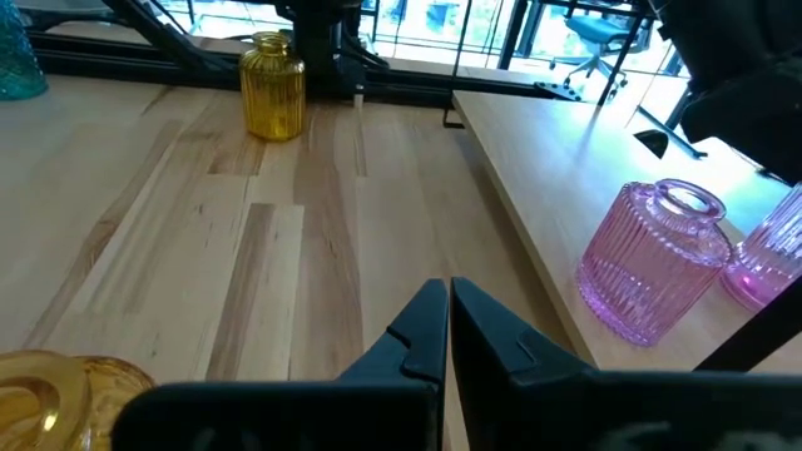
Q: To move the yellow vase at (271, 69) away from the middle of the image, do I slide it left or right?
A: left
Q: Would nudging the ribbed pink vase at (658, 252) leftward in the camera's view give it more room from the yellow vase at (271, 69)?
A: no
Q: Which fits the blank to make this true, farther from or closer to: 'the ribbed pink vase at (658, 252) is ___ the camera than the yellow vase at (271, 69)'?
A: closer to
